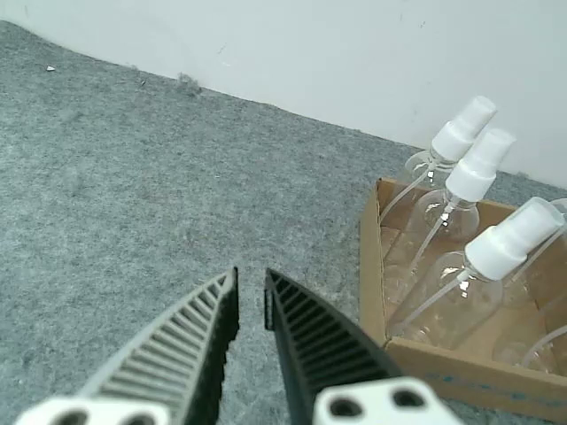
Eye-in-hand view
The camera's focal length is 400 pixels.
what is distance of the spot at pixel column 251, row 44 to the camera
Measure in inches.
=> 20.9 inches
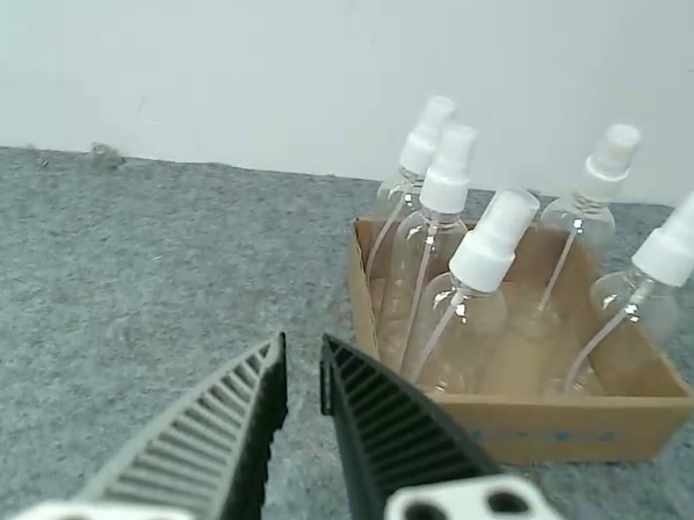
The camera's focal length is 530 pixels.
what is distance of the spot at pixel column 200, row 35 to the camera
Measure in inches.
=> 20.0 inches
